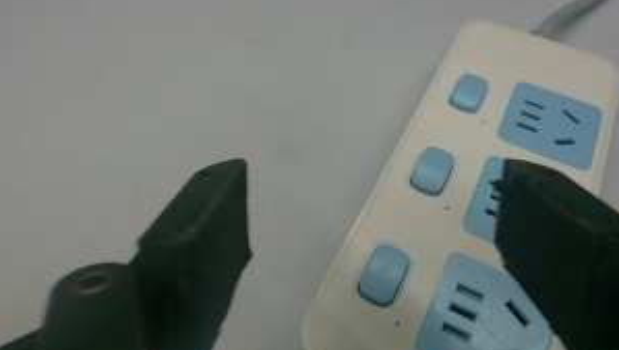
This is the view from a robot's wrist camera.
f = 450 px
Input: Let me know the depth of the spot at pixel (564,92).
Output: 6.8 inches
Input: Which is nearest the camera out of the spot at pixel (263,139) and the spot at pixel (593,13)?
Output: The spot at pixel (263,139)
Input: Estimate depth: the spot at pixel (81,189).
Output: 7.5 inches
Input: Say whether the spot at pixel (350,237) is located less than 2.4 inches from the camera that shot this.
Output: No
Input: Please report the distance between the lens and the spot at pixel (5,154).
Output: 7.9 inches
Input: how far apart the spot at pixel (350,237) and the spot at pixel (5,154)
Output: 6.3 inches
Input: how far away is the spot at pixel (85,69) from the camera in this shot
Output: 9.1 inches
